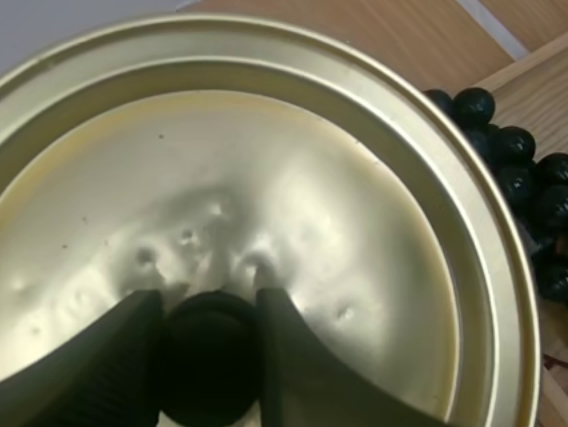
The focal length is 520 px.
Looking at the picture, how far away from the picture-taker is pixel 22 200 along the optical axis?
0.145 metres

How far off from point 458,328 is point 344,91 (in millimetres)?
75

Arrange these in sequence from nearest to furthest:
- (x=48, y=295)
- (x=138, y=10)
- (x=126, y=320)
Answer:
(x=126, y=320) < (x=48, y=295) < (x=138, y=10)

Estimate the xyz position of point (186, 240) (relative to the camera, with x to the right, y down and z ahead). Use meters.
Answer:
(-0.028, 0.008, 0.147)

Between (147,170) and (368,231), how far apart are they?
66 millimetres

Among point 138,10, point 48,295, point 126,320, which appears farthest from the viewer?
point 138,10

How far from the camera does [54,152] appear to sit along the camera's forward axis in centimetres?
14.7

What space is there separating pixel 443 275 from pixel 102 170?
103mm

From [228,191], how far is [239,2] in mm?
215

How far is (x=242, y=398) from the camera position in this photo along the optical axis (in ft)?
0.374

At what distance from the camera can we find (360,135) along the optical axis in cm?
15.3

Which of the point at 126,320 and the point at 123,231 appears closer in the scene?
the point at 126,320

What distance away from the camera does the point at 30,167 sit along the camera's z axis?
0.146 meters

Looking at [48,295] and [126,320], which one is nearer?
[126,320]

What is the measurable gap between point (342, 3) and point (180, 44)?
20.8 centimetres

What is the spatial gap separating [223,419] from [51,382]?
0.154 ft

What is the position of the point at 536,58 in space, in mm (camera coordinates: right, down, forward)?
(140, -86, 285)

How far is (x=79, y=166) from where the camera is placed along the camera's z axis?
0.147 m

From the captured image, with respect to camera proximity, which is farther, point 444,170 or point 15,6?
point 15,6

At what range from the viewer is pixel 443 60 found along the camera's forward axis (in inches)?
12.28

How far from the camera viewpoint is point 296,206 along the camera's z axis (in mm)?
151

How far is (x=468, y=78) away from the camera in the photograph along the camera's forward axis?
0.308m

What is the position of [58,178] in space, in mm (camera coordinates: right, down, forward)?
(-65, -10, 146)
